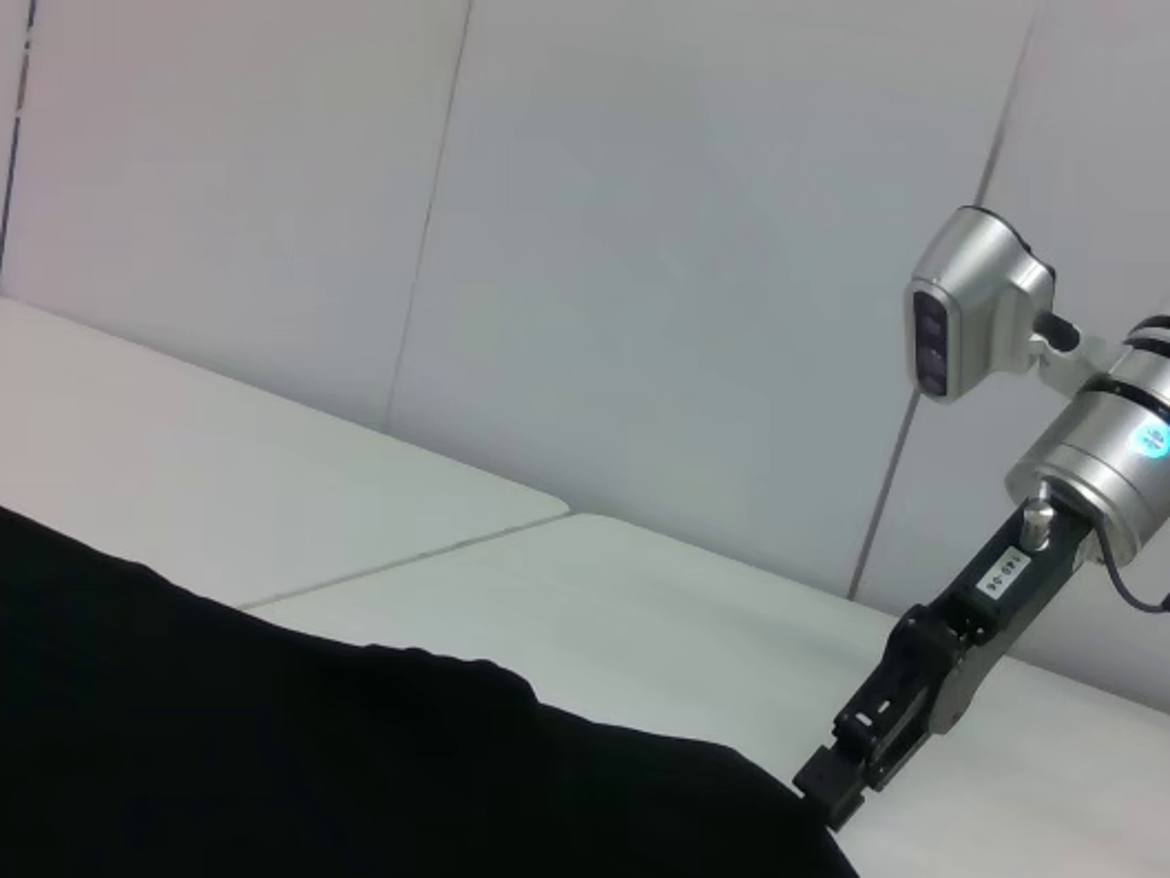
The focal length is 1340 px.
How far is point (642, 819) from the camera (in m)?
0.487
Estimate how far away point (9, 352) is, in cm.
95.5
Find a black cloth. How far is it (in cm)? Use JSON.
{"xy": [118, 775], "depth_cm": 44.2}
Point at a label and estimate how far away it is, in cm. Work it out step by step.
Position in the image: (1011, 565)
Edge pixels: (984, 594), (1021, 553)
Size in the image = √((1021 - 984)² + (594 - 553)²) = 55 px
Actual size ≈ 2.2 cm
Distance from the camera = focal length × actual size / size in the image = 1340 × 2.2 / 55 = 53.6 cm
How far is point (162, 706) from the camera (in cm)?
49.4
